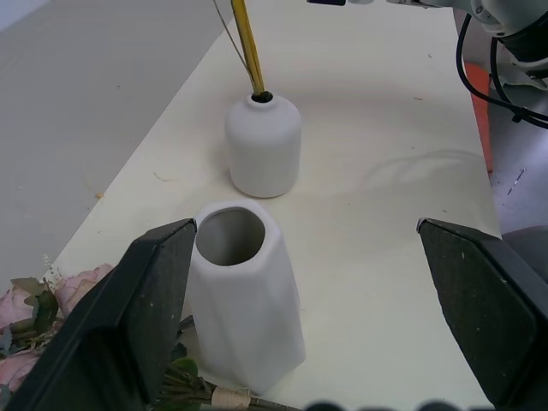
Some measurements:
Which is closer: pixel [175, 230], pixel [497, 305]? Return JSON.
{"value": "pixel [497, 305]"}
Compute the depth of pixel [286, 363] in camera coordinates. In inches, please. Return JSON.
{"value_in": 8.6}
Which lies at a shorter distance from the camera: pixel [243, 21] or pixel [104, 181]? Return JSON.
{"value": "pixel [243, 21]"}
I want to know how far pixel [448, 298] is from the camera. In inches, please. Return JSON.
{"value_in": 3.5}
